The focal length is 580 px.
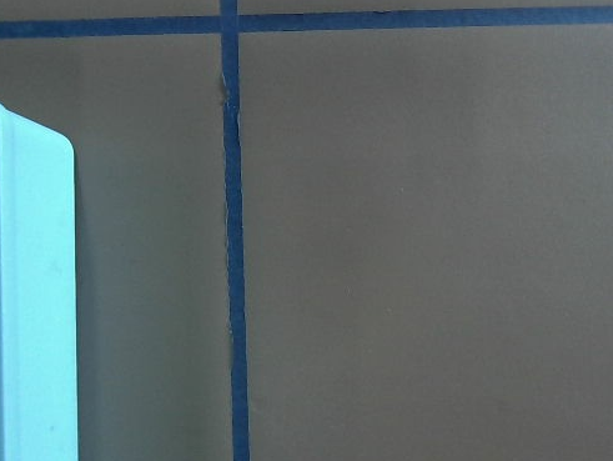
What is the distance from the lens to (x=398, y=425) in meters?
0.36

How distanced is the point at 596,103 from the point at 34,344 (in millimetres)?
338

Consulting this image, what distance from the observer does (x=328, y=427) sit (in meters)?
0.36

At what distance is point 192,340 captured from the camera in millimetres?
354

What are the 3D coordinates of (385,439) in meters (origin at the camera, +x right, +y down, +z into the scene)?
(0.048, 0.128, 0.358)

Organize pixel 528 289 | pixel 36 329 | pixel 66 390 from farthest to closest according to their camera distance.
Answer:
pixel 528 289, pixel 66 390, pixel 36 329

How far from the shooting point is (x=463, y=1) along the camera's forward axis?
0.34m

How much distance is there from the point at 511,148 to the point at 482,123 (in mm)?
23

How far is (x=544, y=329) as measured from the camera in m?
0.35

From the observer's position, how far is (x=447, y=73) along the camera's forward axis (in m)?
0.34

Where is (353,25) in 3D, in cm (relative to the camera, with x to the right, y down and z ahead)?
(2.8, -12.2, 34.0)

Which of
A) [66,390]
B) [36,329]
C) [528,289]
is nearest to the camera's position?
[36,329]

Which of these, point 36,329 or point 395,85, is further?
point 395,85

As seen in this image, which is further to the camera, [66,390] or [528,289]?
[528,289]

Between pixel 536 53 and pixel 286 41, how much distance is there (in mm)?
149

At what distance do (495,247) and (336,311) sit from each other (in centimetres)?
10.3

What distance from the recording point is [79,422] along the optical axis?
0.36m

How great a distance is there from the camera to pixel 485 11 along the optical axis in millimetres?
339

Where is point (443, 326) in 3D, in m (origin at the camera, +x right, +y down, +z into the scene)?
(0.083, 0.058, 0.353)

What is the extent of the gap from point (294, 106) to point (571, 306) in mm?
207

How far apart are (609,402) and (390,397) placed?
0.442 ft

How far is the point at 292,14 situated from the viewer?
0.34 metres

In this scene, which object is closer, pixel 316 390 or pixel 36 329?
pixel 36 329
